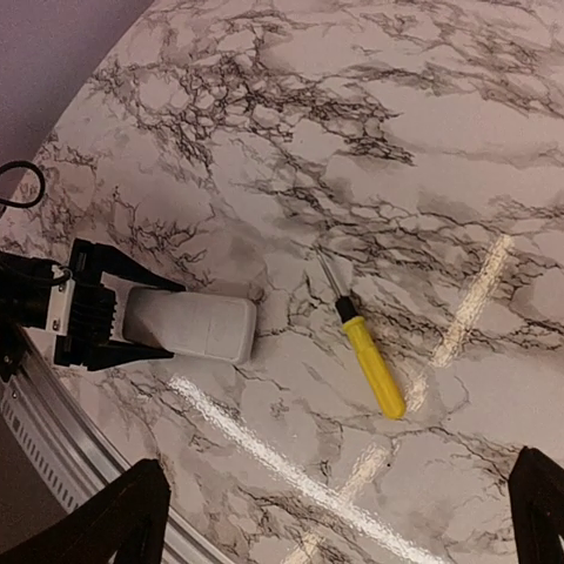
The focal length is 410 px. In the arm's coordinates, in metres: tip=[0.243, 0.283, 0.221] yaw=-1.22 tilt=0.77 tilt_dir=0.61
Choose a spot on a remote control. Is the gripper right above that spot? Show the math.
Remote control: at (194, 326)
Spot straight below the gripper: (401, 420)
Offset right in the picture ≈ -0.165 m
Offset up in the picture ≈ 0.074 m
Picture right, in the arm's axes = (cos(yaw), sin(yaw)) = (cos(-1.22), sin(-1.22)) = (0.344, -0.939)
Picture up, in the arm's axes = (-sin(yaw), cos(yaw)) = (0.939, 0.344)
Move = offset right · picture right + offset up · picture up = -0.165 · (0.344, -0.939) + 0.074 · (0.939, 0.344) = (0.013, 0.180) m
New position = tip + move = (0.243, 0.283) + (0.013, 0.180) = (0.256, 0.463) m
Length of the move = √(0.013² + 0.180²) = 0.180 m
Lined up (within 0.02 m)? 0.180 ≥ 0.02, so no
